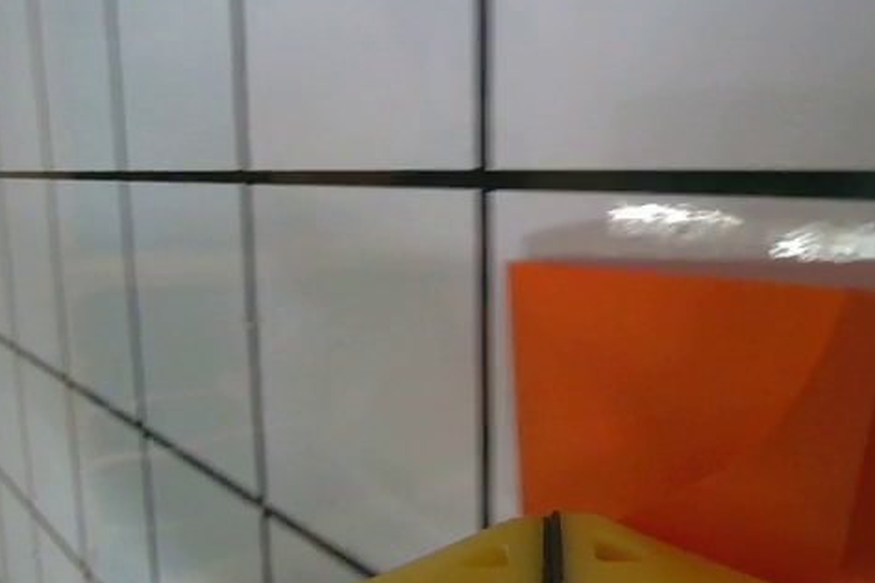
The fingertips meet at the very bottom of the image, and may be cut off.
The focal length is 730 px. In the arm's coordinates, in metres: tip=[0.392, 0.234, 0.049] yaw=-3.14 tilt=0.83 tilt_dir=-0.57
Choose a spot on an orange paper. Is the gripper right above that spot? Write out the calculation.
Orange paper: pixel (807, 435)
Spot straight below the gripper: (688, 491)
Error right in the image: about 0.019 m
Error up in the image: about 0.013 m
Image right, in the arm's axes = (cos(yaw), sin(yaw)) = (cos(-3.14), sin(-3.14)) = (-1.000, -0.002)
Image up, in the arm's axes = (-sin(yaw), cos(yaw)) = (0.002, -1.000)
Move = error right * image right + error up * image up = 0.019 * (-1.000, -0.002) + 0.013 * (0.002, -1.000) = (-0.019, -0.013) m
Goal = tip + move = (0.392, 0.234) + (-0.019, -0.013) = (0.373, 0.221) m
Distance to move = sqrt((-0.019)^2 + (-0.013)^2) = 0.023 m
Lined up (within 0.02 m)? 0.023 >= 0.02, so no
